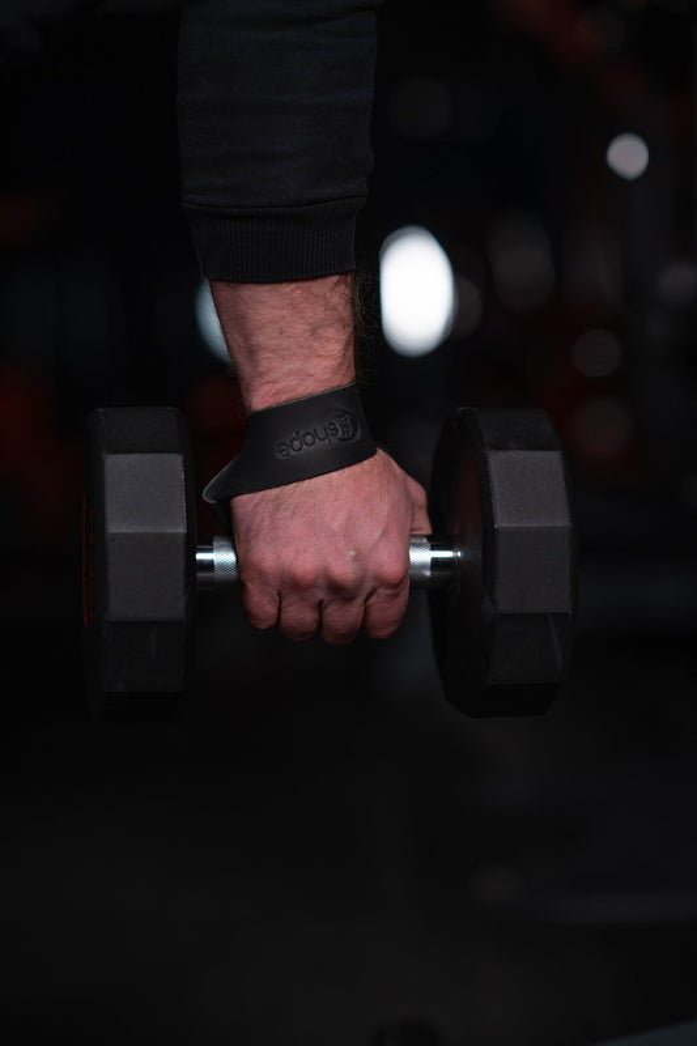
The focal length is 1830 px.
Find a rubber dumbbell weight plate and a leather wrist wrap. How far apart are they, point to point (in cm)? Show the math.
Rubber dumbbell weight plate: at (137, 561), depth ≈ 95.6 cm
Leather wrist wrap: at (293, 446), depth ≈ 99.5 cm
Offset across the image ≈ 10.1 cm
Depth offset = 99.5 − 95.6 = 3.9 cm
Total distance = √(offset across the image² + depth offset²) = √(10.1² + 3.9²) = 10.8 cm
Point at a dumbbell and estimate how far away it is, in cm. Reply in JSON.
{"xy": [455, 564], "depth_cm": 105.8}
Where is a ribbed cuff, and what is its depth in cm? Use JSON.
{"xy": [275, 241], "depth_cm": 97.5}
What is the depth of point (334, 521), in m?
0.981
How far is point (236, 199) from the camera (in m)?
0.968
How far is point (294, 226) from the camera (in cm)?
97.4
